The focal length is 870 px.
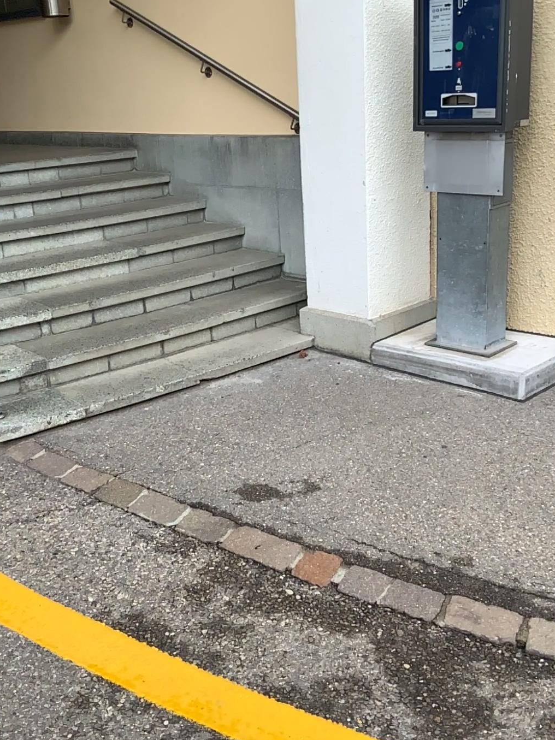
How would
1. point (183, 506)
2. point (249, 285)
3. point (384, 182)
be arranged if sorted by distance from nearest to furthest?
point (183, 506) < point (384, 182) < point (249, 285)

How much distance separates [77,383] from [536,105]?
2402 mm

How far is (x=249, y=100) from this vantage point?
4.96 meters

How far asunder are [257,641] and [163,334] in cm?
225

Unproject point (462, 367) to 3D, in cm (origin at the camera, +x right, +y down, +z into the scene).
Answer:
(85, -1, 398)

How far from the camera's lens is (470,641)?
232 cm

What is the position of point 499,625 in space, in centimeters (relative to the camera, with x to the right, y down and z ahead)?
(60, 69, 236)

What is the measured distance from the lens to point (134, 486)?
10.5 feet

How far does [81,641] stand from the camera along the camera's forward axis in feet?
7.81

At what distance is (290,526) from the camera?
2.89 metres

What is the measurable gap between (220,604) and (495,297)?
6.76 feet

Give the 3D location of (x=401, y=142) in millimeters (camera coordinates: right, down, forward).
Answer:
(610, -1127, 4277)

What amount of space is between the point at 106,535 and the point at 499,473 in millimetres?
1403

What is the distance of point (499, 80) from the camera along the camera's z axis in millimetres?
3501

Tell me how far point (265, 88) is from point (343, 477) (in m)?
2.60

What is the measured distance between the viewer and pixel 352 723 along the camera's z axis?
2.07 meters

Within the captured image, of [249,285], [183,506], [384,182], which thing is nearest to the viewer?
[183,506]

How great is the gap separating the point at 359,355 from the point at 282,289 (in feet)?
2.65

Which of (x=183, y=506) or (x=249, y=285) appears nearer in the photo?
(x=183, y=506)

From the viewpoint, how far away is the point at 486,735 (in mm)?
2012

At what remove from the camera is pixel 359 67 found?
3.87 meters
